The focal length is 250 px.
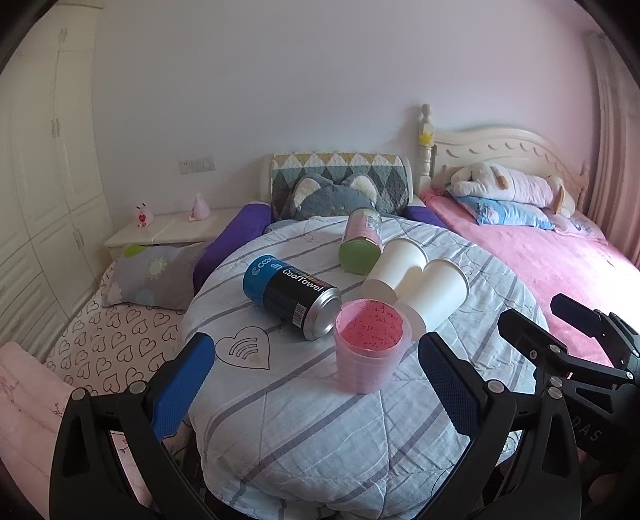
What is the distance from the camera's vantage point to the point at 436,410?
179 mm

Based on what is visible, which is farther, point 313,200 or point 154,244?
point 154,244

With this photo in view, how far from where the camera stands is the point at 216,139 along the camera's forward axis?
121.9 centimetres

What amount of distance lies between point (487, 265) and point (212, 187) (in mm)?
1451

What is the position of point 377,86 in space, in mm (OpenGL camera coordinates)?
(330, 933, -1026)

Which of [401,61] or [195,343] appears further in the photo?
[401,61]

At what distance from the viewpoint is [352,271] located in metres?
0.39

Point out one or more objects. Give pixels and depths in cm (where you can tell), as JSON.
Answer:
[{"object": "pink cup", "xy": [371, 347]}, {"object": "striped tablecloth", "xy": [304, 431], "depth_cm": 17.6}, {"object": "nightstand", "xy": [167, 231], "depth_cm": 120.6}]

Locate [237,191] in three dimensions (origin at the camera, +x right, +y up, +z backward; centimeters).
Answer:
(-45.8, 42.9, -137.8)

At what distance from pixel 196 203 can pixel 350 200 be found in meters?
0.87

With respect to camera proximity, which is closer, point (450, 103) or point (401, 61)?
point (401, 61)

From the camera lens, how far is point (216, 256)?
29.03 inches

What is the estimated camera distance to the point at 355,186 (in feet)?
3.41

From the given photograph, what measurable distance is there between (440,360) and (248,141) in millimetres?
1413

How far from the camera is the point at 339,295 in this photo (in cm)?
26.9

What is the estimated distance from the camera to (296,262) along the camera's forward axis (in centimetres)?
41.8

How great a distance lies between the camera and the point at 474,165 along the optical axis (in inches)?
41.97

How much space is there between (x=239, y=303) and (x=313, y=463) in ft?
0.75
